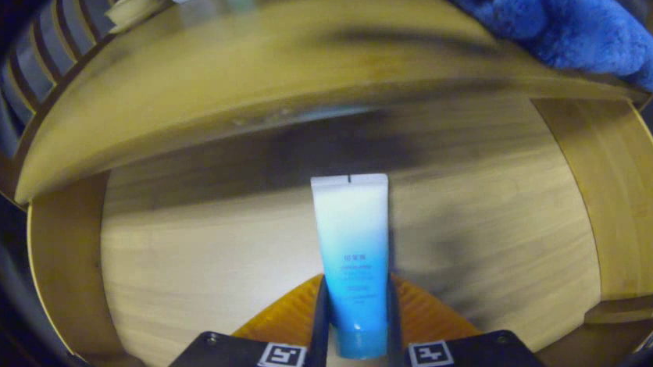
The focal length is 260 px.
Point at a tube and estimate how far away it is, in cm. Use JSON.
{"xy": [365, 244], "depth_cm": 12.9}
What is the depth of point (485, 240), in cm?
16.1
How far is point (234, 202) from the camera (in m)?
0.18
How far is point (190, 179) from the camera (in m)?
0.19
